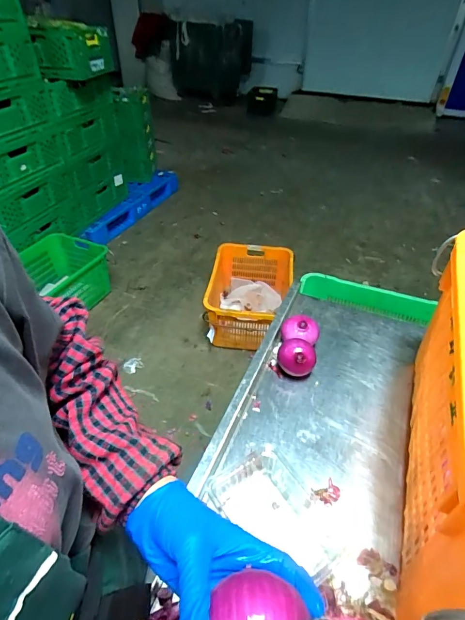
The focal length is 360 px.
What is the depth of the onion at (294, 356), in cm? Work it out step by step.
Endpoints: (296, 338), (296, 378)
Actual span ≈ 7.9 cm
Apparent span = 378 - 338 = 40 px
Distance = focal length * actual span / apparent span = 360 * 7.9 / 40 = 71.1 cm
